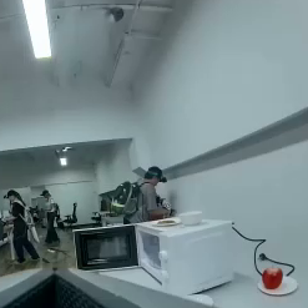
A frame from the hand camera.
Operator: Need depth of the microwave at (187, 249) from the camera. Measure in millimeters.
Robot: Approximately 687 mm.
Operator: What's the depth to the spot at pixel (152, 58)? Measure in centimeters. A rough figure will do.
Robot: 276 cm, roughly.
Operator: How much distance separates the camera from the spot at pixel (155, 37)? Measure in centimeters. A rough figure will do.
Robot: The camera is 244 cm from the spot at pixel (155, 37).
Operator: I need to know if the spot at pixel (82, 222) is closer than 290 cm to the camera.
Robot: nope
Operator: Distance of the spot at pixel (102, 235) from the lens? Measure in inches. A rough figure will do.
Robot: It's about 39 in away.
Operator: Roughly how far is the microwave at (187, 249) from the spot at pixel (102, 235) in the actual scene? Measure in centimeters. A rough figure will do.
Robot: Roughly 51 cm in a straight line.
